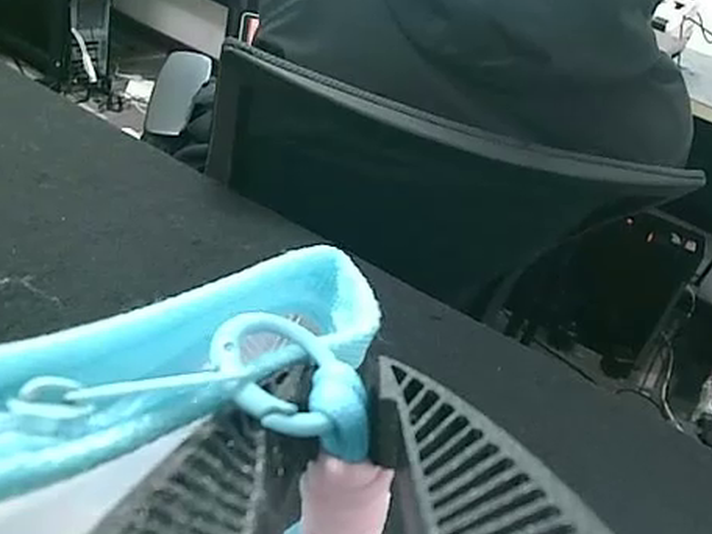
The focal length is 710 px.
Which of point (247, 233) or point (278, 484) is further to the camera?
point (247, 233)

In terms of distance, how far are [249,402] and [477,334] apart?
346 millimetres

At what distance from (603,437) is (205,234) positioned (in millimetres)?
280

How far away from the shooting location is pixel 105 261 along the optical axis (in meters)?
0.438

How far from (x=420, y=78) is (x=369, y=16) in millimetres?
65

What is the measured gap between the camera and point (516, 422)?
1.289 ft

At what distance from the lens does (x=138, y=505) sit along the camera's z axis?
0.095 m

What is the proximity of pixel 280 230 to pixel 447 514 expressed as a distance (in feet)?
1.367

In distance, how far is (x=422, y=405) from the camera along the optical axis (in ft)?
0.377

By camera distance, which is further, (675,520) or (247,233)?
(247,233)

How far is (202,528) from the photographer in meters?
0.091

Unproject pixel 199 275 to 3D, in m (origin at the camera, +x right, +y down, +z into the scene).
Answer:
(-0.097, 0.005, 0.444)

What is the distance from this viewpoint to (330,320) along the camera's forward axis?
0.470ft

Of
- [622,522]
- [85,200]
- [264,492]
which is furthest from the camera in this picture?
[85,200]

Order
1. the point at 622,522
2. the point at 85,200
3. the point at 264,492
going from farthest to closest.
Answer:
the point at 85,200 > the point at 622,522 > the point at 264,492

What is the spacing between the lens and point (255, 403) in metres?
0.114

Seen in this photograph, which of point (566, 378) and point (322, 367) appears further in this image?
point (566, 378)

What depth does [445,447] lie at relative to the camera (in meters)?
0.105

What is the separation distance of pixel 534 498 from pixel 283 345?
0.055 m

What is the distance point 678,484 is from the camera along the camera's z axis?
1.242 ft

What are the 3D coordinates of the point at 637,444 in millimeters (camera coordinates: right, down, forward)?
(161, 101, 397)

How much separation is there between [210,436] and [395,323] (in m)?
0.337

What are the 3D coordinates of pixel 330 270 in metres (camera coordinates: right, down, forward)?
(-0.005, 0.001, 0.148)
